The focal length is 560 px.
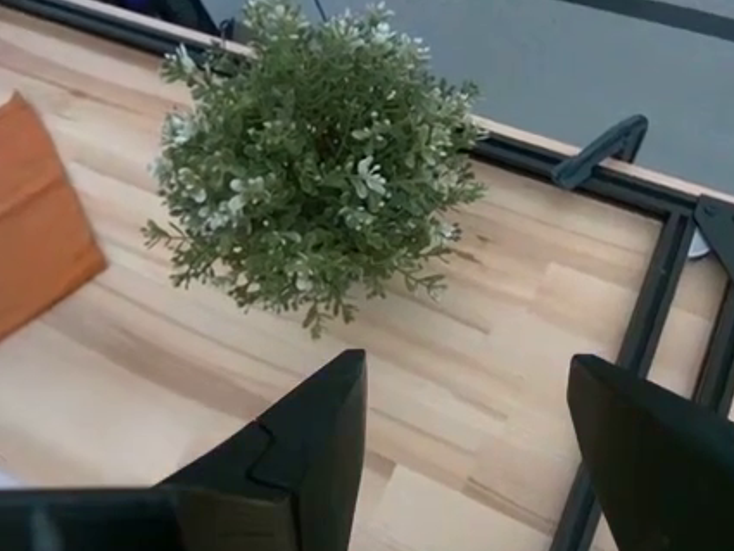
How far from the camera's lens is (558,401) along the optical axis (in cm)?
39.5

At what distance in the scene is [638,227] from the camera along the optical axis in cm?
42.5

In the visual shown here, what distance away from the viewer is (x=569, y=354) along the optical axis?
40.4 centimetres

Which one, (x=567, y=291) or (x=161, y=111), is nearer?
(x=567, y=291)

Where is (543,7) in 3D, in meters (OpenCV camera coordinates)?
(0.490, -0.742, 1.533)

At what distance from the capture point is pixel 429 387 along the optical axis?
0.42 meters

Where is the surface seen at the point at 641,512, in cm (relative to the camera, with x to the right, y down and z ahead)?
(4.0, 3.5, 7.9)

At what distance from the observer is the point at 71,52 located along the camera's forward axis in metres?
0.60

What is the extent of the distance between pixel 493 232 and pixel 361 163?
0.667 ft

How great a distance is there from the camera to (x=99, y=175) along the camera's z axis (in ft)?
1.78

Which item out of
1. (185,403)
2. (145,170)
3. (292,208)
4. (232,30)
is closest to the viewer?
(292,208)

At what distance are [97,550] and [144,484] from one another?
0.45m

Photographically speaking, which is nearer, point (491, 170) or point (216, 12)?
point (491, 170)

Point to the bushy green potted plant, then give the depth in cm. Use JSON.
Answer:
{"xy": [311, 156], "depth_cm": 27.9}

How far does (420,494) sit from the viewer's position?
39.2 cm

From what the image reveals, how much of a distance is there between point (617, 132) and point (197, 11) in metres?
1.18

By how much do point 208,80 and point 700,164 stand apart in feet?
4.42

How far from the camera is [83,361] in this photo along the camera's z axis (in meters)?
0.48
